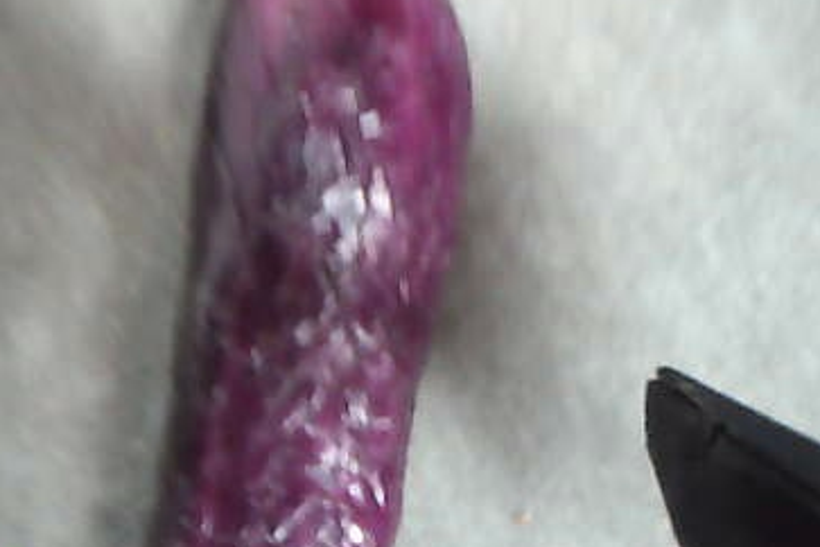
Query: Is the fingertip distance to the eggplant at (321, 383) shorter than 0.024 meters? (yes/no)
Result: yes
